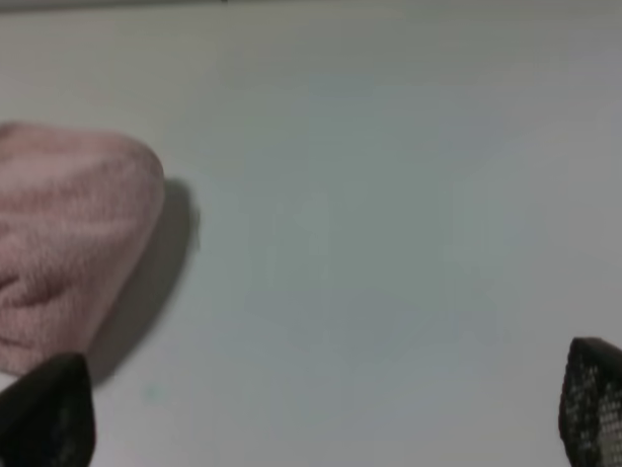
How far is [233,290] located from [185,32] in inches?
12.05

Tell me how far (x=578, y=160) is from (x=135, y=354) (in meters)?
0.358

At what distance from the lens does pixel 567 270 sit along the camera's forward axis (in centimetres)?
42.4

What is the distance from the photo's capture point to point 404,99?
0.533 metres

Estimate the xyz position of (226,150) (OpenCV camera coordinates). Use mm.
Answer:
(-69, -67, 501)

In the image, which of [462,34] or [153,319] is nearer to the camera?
[153,319]

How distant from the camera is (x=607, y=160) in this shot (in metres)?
0.483

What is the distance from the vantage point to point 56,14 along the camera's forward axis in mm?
640

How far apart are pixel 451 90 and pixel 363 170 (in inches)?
4.81

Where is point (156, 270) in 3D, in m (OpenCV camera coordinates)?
(-0.108, 0.026, 0.433)

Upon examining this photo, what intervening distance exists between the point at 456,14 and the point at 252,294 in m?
0.364

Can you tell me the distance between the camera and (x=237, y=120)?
1.714ft

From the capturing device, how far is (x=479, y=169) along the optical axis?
48.2 cm

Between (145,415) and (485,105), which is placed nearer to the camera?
(145,415)

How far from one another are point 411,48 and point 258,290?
29.2 centimetres

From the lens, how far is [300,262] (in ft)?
1.422

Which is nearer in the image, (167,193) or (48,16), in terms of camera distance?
(167,193)

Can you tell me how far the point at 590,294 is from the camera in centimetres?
41.3

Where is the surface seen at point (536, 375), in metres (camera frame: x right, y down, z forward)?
(0.138, 0.087, 0.380)

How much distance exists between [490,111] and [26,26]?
462 mm

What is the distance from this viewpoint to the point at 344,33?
594mm
